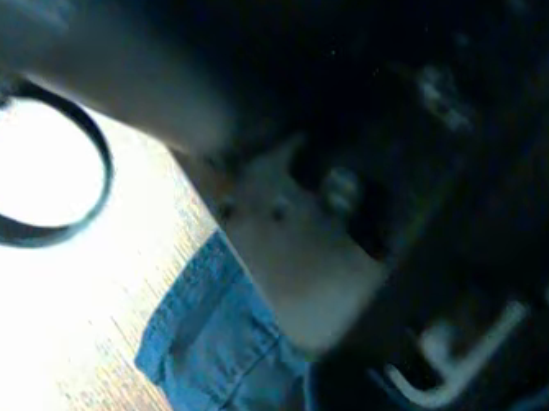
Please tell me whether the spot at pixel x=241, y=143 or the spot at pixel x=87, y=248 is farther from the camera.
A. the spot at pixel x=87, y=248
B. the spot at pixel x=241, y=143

A.

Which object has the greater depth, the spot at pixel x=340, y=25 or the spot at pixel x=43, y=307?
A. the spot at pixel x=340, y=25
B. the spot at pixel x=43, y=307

B.

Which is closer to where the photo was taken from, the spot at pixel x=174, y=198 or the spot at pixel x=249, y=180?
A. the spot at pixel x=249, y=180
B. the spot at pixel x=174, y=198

A.

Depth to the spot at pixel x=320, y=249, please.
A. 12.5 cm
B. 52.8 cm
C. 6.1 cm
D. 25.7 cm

C.

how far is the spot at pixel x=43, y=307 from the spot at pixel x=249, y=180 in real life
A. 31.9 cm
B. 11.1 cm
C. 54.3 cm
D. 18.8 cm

D.

